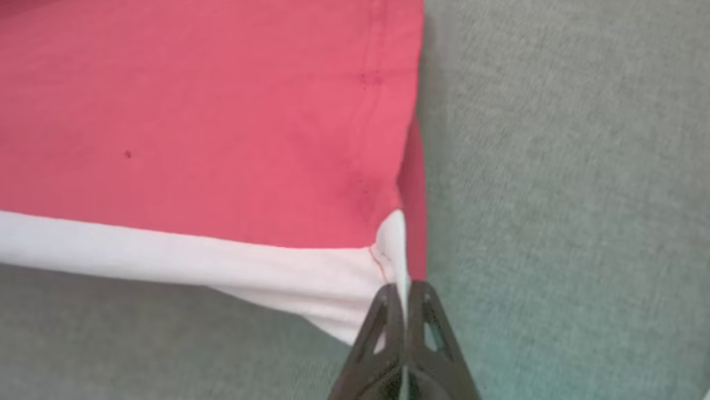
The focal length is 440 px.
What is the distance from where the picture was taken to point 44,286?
0.17m

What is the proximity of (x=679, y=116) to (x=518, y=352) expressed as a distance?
107 mm

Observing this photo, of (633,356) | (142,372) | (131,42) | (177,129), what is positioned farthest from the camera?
(131,42)

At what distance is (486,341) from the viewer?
0.13m

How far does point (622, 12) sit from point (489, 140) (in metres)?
0.08

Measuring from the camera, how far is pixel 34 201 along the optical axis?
0.16 m

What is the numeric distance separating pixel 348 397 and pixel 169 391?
0.10 metres

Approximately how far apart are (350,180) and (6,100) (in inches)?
5.46

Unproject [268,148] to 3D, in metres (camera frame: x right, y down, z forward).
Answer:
(-0.029, -0.017, 0.159)

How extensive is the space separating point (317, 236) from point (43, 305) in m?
0.11

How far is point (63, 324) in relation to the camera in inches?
6.25

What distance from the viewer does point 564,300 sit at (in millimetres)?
132

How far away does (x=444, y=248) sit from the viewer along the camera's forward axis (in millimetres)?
145

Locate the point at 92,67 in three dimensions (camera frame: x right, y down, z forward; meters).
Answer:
(-0.101, -0.050, 0.186)

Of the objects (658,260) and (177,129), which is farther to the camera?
(177,129)

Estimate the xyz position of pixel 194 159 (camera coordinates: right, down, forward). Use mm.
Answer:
(-55, -13, 162)

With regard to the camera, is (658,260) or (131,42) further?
(131,42)

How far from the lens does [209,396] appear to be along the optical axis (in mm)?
140

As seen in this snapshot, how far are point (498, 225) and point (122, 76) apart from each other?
0.15 meters

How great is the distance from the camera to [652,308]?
0.13 meters

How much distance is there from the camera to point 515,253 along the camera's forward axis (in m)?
0.14

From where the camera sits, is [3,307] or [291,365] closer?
[291,365]

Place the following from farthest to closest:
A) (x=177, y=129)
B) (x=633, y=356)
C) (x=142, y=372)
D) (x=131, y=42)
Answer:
(x=131, y=42)
(x=177, y=129)
(x=142, y=372)
(x=633, y=356)
